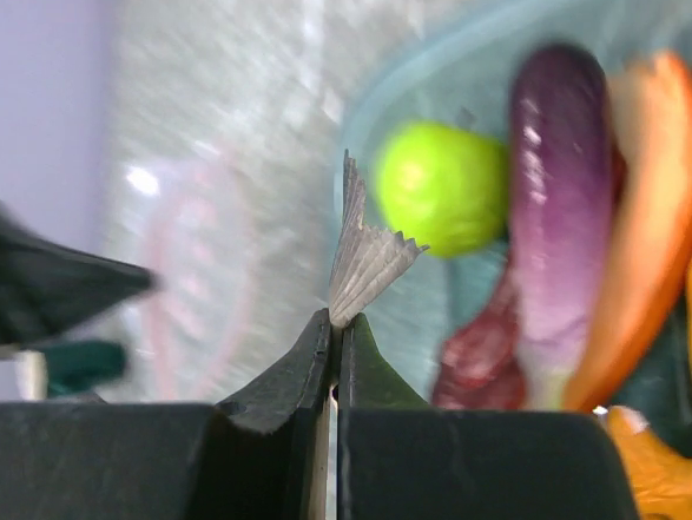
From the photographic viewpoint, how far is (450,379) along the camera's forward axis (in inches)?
10.85

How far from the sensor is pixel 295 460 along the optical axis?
0.055 meters

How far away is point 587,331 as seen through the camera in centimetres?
19.6

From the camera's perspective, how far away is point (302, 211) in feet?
1.363

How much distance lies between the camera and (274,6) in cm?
44.6

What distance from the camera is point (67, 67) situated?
28.36 inches

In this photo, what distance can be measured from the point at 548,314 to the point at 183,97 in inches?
20.42

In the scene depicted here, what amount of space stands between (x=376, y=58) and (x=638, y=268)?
0.249 metres

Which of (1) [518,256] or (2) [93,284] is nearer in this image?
(1) [518,256]

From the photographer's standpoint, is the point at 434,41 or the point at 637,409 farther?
the point at 434,41

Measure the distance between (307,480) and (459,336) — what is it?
223 millimetres

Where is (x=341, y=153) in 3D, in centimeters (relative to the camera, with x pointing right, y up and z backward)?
(-0.4, 8.8, -38.4)

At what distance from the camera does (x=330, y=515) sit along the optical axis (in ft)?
0.217

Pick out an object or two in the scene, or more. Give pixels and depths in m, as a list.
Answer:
- purple slice (560, 186): 0.195 m

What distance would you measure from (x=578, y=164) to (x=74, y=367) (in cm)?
65.6

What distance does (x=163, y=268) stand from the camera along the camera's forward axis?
0.602 m

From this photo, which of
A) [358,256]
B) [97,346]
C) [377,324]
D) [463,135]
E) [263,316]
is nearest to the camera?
[358,256]

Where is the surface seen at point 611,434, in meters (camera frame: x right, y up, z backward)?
(0.115, -0.075, -0.195)
